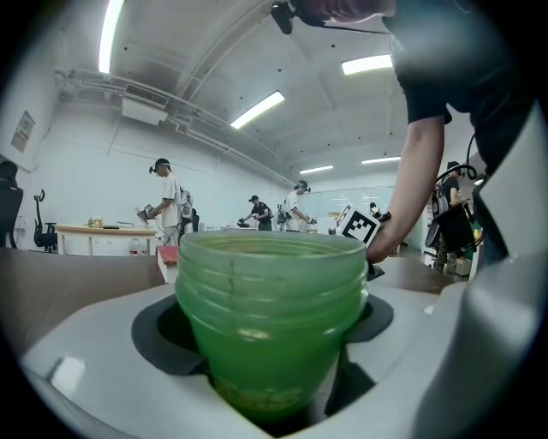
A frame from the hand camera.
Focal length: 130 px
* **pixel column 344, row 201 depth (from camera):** 4.8 meters.
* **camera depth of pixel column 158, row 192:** 2.3 meters.
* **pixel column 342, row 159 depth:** 4.8 meters.
